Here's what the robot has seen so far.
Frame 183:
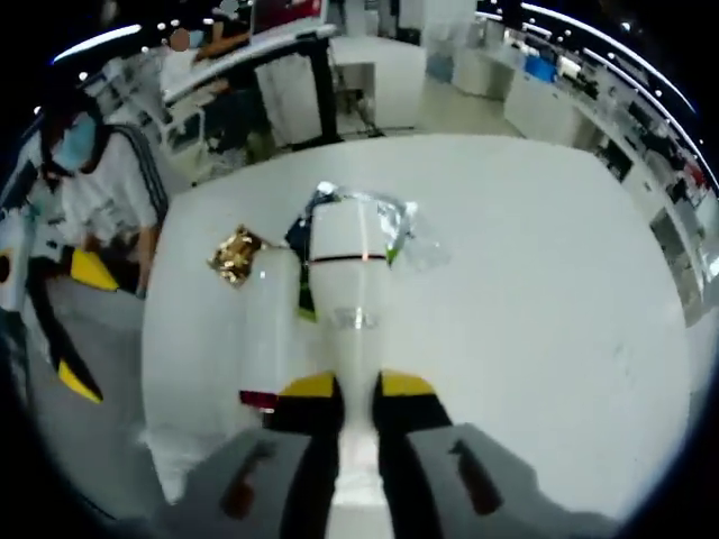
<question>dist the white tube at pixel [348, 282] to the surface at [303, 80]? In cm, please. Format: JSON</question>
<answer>{"result_cm": 162.0}</answer>
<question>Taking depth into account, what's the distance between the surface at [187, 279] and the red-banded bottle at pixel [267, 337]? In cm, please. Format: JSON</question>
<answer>{"result_cm": 15.7}</answer>
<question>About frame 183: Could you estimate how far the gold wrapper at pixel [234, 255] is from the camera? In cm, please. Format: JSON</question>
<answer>{"result_cm": 23.4}</answer>
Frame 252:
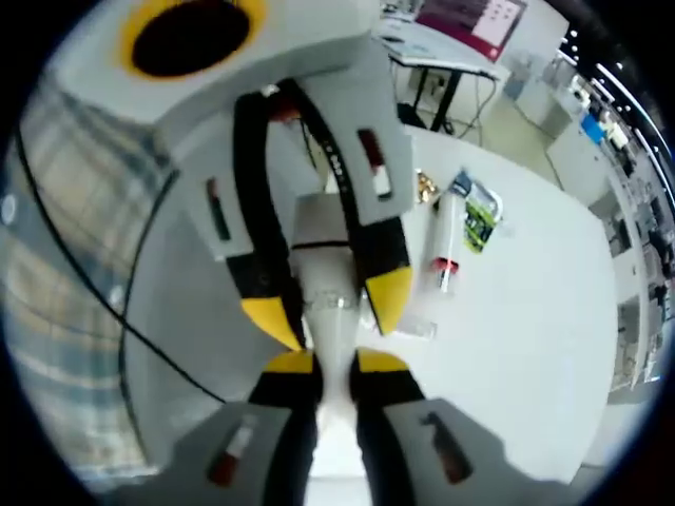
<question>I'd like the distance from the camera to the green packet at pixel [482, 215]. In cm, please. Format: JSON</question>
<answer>{"result_cm": 33.7}</answer>
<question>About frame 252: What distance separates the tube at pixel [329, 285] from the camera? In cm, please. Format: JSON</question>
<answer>{"result_cm": 10.4}</answer>
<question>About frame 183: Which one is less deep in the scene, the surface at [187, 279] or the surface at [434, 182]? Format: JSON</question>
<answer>{"result": "surface at [187, 279]"}</answer>
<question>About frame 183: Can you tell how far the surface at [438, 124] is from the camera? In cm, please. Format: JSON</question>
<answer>{"result_cm": 178.7}</answer>
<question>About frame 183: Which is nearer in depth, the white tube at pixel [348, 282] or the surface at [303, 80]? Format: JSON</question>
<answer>{"result": "white tube at pixel [348, 282]"}</answer>
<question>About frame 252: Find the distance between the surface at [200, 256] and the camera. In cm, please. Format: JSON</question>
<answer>{"result_cm": 19.4}</answer>
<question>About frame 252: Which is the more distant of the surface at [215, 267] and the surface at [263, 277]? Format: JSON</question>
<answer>{"result": "surface at [215, 267]"}</answer>
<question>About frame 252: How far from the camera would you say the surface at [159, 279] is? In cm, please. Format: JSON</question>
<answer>{"result_cm": 14.5}</answer>
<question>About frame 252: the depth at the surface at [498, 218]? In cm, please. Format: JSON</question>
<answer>{"result_cm": 33.6}</answer>
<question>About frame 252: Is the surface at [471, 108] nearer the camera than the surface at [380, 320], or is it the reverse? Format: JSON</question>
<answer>{"result": "surface at [380, 320]"}</answer>
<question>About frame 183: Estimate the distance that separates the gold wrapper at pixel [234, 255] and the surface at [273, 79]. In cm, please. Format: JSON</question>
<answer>{"result_cm": 149.9}</answer>
